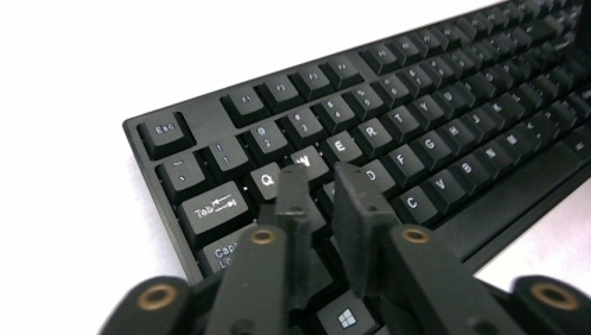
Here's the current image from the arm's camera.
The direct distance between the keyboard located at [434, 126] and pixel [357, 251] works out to 0.109m.
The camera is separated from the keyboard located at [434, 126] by 0.158m.
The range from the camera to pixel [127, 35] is 0.178m.
